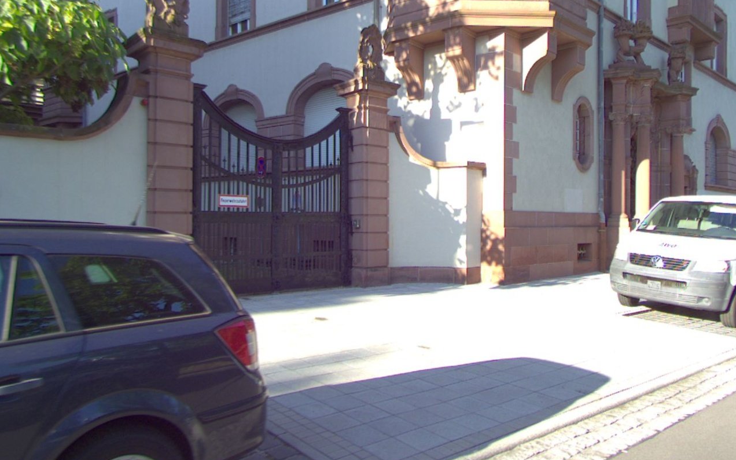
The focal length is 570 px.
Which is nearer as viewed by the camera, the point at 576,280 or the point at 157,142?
the point at 157,142

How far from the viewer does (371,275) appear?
11.5 meters

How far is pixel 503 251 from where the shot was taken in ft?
39.6

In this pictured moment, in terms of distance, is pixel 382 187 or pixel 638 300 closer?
pixel 638 300

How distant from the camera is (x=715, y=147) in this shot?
22916mm

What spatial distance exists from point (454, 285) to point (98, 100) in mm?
7519

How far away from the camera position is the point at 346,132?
11.4 metres

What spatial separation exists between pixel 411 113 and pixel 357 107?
2.32 metres

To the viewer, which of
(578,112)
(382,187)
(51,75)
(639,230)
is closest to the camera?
(51,75)

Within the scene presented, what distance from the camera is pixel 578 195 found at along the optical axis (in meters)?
14.3

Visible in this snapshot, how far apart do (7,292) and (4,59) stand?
4.82m

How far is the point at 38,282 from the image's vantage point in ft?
8.12

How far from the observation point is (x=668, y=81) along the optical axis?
18.5m

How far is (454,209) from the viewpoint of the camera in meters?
12.2

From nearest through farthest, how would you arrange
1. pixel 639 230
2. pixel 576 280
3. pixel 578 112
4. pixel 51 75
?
pixel 51 75 → pixel 639 230 → pixel 576 280 → pixel 578 112

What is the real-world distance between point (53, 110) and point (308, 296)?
62.6ft

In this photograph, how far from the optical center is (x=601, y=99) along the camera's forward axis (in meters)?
15.0

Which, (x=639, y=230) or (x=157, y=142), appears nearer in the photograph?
(x=157, y=142)

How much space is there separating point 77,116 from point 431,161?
24.2 ft

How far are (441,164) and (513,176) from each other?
5.16 feet

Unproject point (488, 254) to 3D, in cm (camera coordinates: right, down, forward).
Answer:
(255, 50, 1227)

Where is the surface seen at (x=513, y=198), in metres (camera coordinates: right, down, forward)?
(3.09, -0.65, 12.29)

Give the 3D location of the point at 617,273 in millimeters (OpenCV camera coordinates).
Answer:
(4078, 680, 9512)
